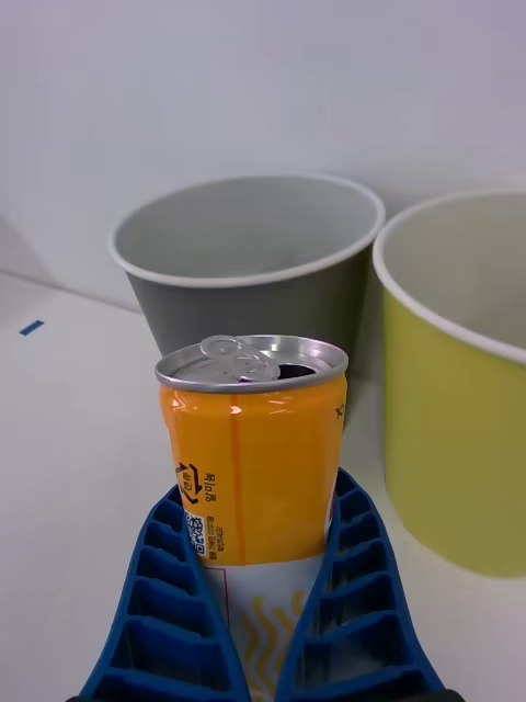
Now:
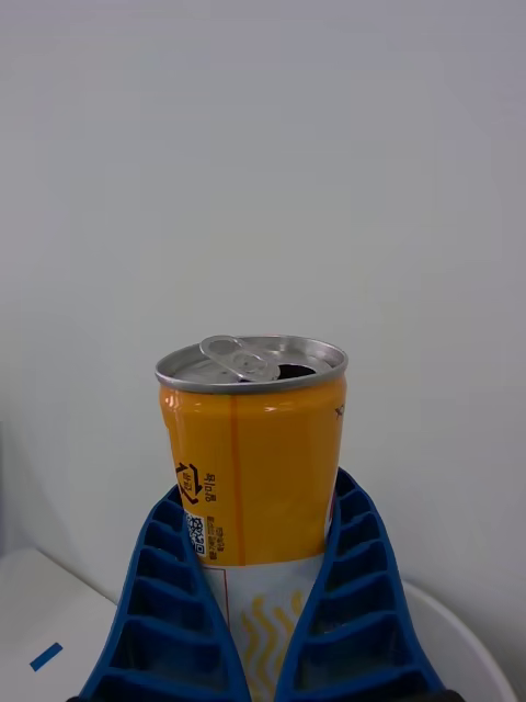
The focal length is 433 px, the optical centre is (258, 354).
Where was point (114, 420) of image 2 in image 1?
[69, 92]
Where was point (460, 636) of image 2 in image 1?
[360, 197]
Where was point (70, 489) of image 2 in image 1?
[34, 190]
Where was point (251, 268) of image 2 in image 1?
out of view
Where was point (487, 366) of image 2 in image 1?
out of view
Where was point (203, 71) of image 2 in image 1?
out of view
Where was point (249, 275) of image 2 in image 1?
out of view
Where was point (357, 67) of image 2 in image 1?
out of view
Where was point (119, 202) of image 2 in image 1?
out of view
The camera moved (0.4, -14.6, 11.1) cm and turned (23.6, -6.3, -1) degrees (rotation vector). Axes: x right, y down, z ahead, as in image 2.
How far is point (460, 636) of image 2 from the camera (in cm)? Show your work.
Match in image 1: (360, 197)
Lens distortion: too large to triangulate
Depth ≈ 25.4 cm
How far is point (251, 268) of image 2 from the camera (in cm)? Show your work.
Match in image 1: out of view, so can't triangulate
Depth ≈ 30.1 cm
